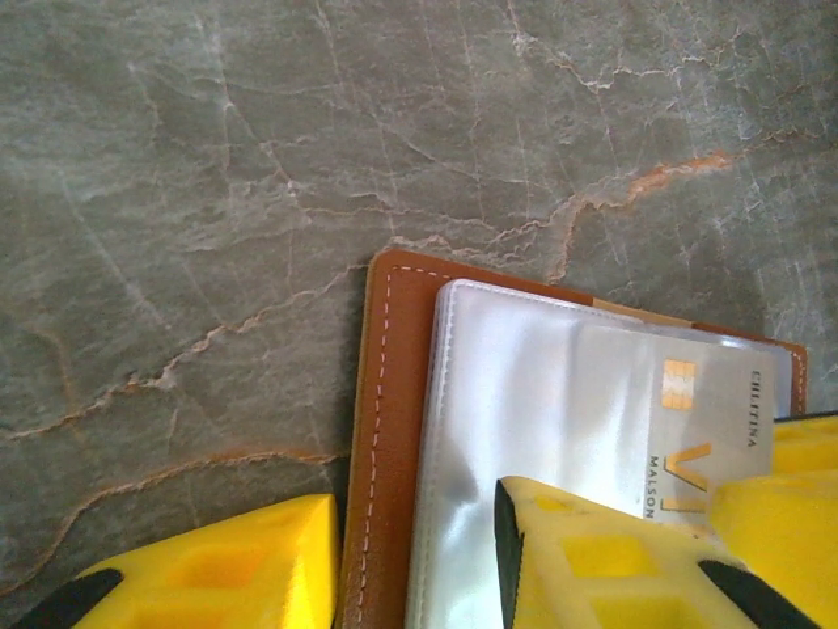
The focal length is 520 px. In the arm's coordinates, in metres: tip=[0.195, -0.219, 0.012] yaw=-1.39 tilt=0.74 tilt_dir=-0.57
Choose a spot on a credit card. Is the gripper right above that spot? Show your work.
Credit card: at (722, 421)
Spot straight below the gripper: (419, 506)
Gap right in the picture: about 0.074 m
Gap up in the picture: about 0.011 m
Picture right, in the arm's axes = (cos(yaw), sin(yaw)) = (cos(-1.39), sin(-1.39)) = (0.180, -0.984)
Picture up, in the arm's axes = (-sin(yaw), cos(yaw)) = (0.984, 0.180)
Move = gap right * picture right + gap up * picture up = 0.074 * (0.180, -0.984) + 0.011 * (0.984, 0.180) = (0.024, -0.071) m
New position = tip + move = (0.195, -0.219) + (0.024, -0.071) = (0.219, -0.290) m
Length of the move = sqrt(0.024^2 + (-0.071)^2) = 0.075 m
Lined up (within 0.02 m)? 0.075 >= 0.02, so no
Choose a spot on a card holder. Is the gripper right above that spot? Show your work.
Card holder: at (390, 392)
Spot straight below the gripper: (419, 506)
Gap right in the picture: about -0.005 m
Gap up in the picture: about 0.020 m
Picture right, in the arm's axes = (cos(yaw), sin(yaw)) = (cos(-1.39), sin(-1.39)) = (0.180, -0.984)
Picture up, in the arm's axes = (-sin(yaw), cos(yaw)) = (0.984, 0.180)
Move = gap right * picture right + gap up * picture up = -0.005 * (0.180, -0.984) + 0.020 * (0.984, 0.180) = (0.019, 0.009) m
New position = tip + move = (0.195, -0.219) + (0.019, 0.009) = (0.214, -0.210) m
Length of the move = sqrt(0.019^2 + 0.009^2) = 0.021 m
Lined up (within 0.02 m)? 0.021 >= 0.02, so no
